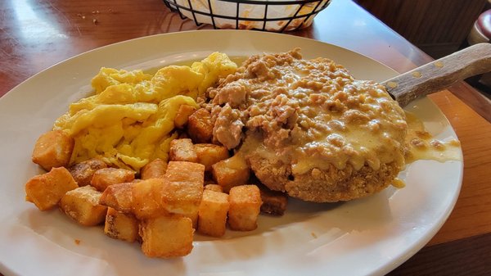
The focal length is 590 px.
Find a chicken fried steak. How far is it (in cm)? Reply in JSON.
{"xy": [310, 126], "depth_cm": 39.6}
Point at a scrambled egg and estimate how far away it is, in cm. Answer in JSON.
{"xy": [137, 111], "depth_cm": 43.2}
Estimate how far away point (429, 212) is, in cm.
37.4
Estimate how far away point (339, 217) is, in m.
0.38
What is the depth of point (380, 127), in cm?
39.8
